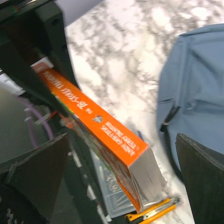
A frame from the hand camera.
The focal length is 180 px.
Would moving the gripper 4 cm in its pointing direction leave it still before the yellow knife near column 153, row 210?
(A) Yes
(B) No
B
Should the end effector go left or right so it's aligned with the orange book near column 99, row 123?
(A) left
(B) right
A
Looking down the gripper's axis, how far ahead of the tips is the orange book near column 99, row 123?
1.5 cm
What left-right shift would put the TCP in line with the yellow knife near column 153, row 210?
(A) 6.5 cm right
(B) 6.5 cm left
A
